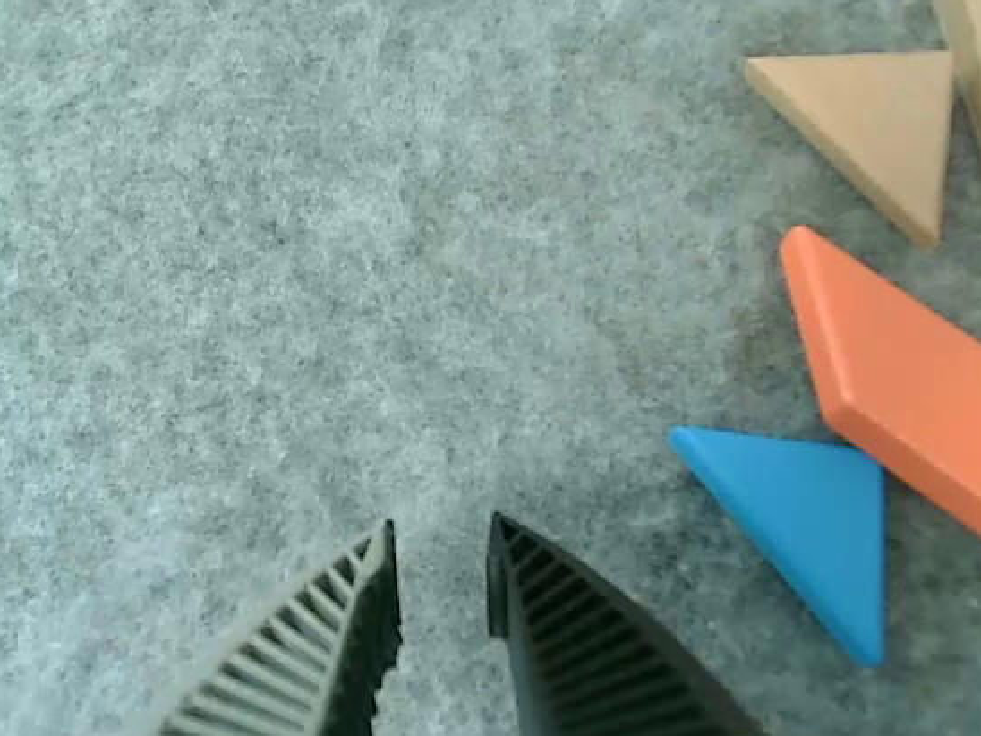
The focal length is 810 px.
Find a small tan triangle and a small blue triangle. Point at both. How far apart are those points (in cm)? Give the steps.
Small tan triangle: at (870, 111), depth ≈ 13.3 cm
Small blue triangle: at (806, 530), depth ≈ 12.1 cm
Difference in the image plane ≈ 6.8 cm
Depth difference = 13.3 − 12.1 = 1.2 cm
Total distance = √(difference in the image plane² + depth difference²) = √(6.8² + 1.2²) = 6.9 cm
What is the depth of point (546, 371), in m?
0.135
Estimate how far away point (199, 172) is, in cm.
14.7
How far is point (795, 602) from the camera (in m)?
0.125
